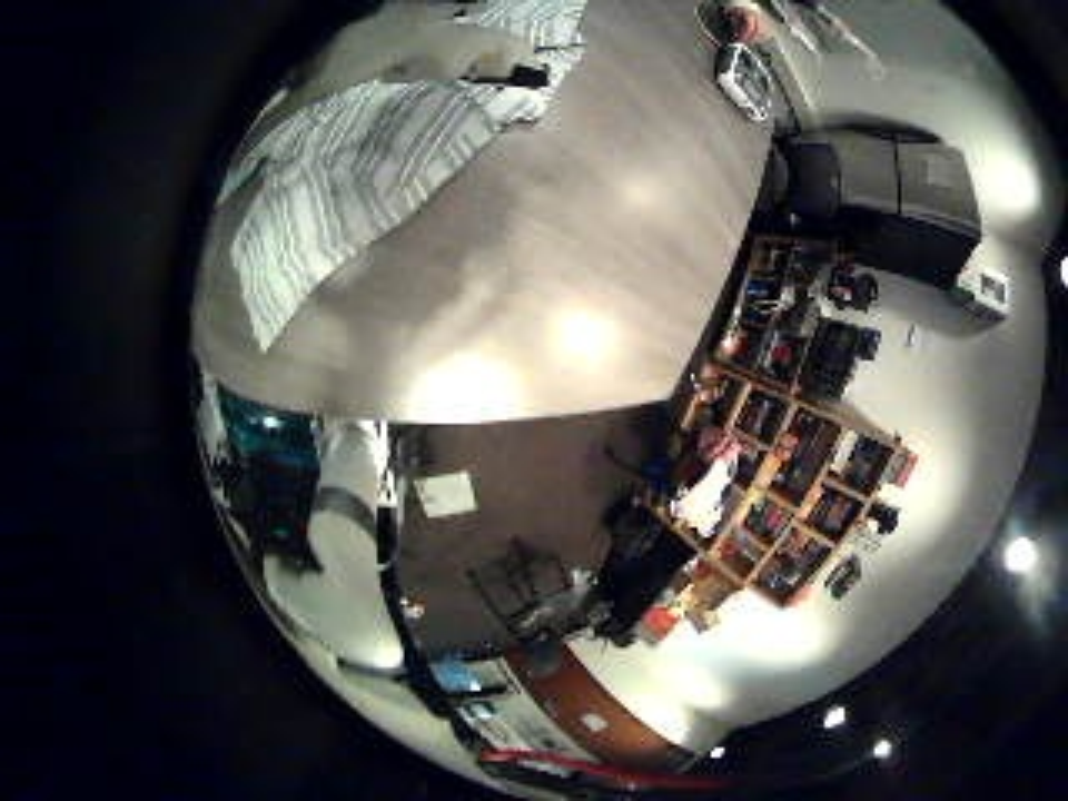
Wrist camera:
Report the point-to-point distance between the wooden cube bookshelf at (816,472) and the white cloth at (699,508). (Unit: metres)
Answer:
1.09 metres
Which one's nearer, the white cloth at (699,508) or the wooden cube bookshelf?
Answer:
The white cloth
